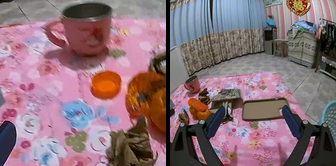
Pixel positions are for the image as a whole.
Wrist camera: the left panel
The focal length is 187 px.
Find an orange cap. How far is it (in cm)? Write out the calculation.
Pixel: (106, 83)
Opposite edges: (90, 85), (121, 85)
Size in pixels = 121 - 90 = 31 px
Actual size ~ 4.1 cm
Depth = focal length * actual size / size in pixels = 187 * 4.1 / 31 = 24.7 cm
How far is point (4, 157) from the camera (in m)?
0.09
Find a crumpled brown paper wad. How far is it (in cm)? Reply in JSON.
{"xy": [130, 151], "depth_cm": 14.2}
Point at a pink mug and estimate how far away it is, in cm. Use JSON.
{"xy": [87, 32], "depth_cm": 25.9}
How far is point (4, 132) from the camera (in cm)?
9.1
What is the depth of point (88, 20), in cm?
24.9
